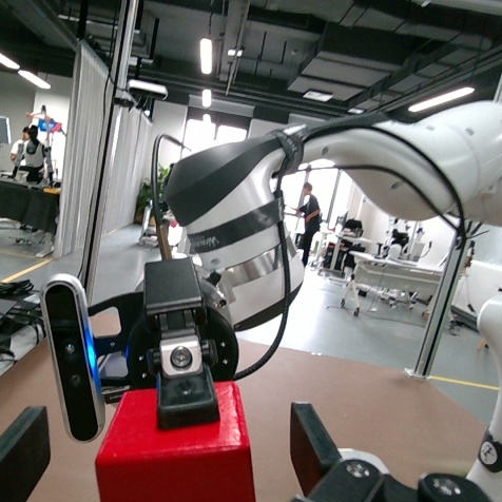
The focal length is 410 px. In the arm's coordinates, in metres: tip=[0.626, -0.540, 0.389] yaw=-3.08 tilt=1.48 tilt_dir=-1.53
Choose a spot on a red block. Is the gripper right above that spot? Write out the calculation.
Red block: at (148, 466)
Spot straight below the gripper: (163, 456)
Error right in the image ~ -0.006 m
Error up in the image ~ -0.002 m
Image right, in the arm's axes = (cos(yaw), sin(yaw)) = (cos(-3.08), sin(-3.08)) = (-0.998, -0.062)
Image up, in the arm's axes = (-sin(yaw), cos(yaw)) = (0.062, -0.998)
Move = error right * image right + error up * image up = -0.006 * (-0.998, -0.062) + (-0.002) * (0.062, -0.998) = (0.006, 0.002) m
New position = tip + move = (0.626, -0.540) + (0.006, 0.002) = (0.632, -0.538) m
Distance to move = sqrt(0.006**2 + 0.002**2) = 0.006 m
Lined up (within 0.02 m)? 0.006 < 0.02, so yes
